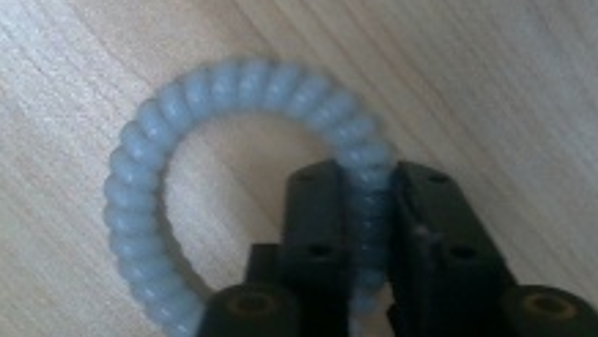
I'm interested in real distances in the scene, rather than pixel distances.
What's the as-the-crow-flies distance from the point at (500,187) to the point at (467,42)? 2.7 centimetres.
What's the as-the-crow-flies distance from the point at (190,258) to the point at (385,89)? 4.6 centimetres.
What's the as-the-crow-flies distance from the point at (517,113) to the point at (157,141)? 6.4 centimetres.
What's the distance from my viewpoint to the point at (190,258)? 10.8 centimetres.
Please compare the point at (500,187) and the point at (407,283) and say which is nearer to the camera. The point at (407,283).
